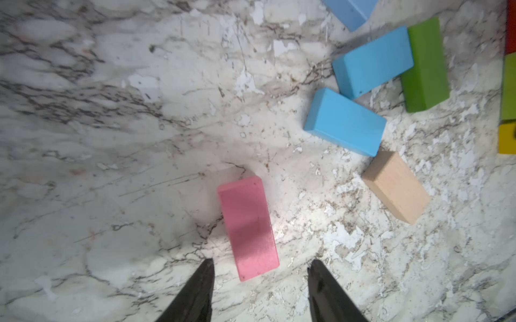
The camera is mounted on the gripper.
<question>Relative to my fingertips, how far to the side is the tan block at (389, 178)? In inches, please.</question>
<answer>right by 4.1 in</answer>
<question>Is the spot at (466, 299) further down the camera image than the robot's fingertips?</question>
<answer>yes</answer>
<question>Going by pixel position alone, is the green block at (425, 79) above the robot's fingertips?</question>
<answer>yes</answer>
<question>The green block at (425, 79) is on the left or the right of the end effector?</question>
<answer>right</answer>
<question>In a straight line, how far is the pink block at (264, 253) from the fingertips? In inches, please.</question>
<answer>around 0.9 in</answer>
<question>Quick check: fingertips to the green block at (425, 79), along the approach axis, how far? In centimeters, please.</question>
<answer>around 9.2 cm</answer>
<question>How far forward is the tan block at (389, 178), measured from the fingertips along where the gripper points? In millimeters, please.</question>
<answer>around 63 mm</answer>
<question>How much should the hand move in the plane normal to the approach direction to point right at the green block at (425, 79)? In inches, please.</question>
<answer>right by 5.1 in / up by 3.1 in</answer>
